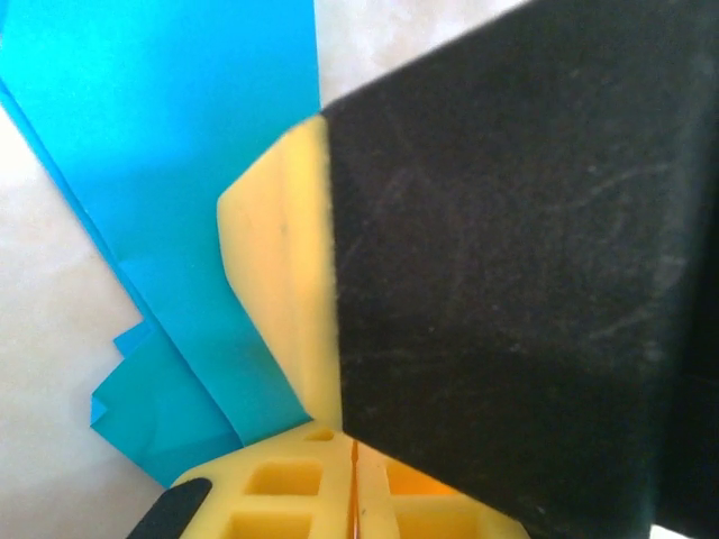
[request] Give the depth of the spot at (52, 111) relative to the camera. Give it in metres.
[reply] 0.067
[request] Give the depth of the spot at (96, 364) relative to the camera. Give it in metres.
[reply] 0.070
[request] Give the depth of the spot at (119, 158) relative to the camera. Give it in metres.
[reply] 0.072
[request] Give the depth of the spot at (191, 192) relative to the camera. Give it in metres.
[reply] 0.078
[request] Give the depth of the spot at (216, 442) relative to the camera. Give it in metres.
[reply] 0.080
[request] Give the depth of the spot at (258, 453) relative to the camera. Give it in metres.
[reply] 0.072
